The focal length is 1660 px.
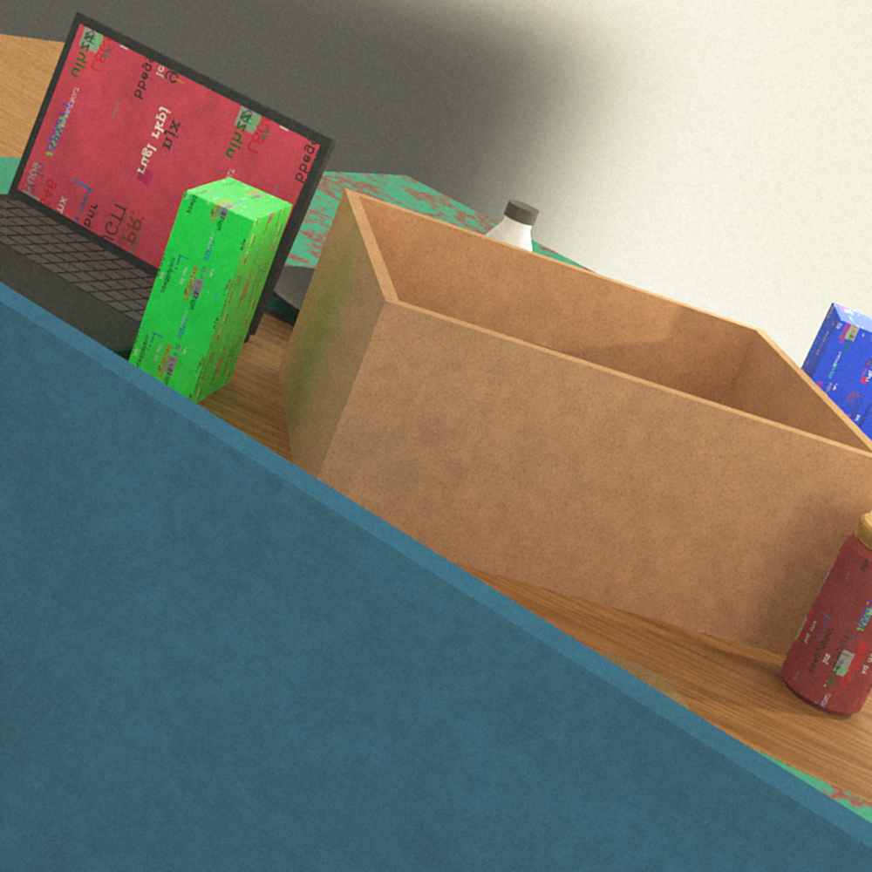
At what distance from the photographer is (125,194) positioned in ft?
4.97

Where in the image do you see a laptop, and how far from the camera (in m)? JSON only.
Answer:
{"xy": [135, 178], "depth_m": 1.510}

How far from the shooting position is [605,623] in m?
1.19

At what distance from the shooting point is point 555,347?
1452 mm

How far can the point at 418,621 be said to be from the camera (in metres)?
0.72

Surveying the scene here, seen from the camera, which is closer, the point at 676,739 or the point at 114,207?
the point at 676,739

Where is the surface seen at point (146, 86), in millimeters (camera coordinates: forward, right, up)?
(1502, -262, 317)

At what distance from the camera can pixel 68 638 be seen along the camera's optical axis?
2.719 ft

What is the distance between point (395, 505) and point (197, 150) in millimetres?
474

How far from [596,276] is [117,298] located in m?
0.41

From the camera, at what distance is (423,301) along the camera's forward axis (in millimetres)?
1418

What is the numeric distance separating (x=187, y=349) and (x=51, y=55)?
6.00 meters

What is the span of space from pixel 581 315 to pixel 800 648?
0.38 metres

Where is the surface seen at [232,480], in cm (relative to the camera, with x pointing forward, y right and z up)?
(76.7, -9.4, -2.0)

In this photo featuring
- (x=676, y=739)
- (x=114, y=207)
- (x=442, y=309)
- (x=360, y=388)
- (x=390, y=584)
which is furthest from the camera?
(x=114, y=207)

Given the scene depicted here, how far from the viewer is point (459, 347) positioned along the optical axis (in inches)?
44.44

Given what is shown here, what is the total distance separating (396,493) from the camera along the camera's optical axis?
3.822 feet

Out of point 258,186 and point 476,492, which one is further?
point 258,186
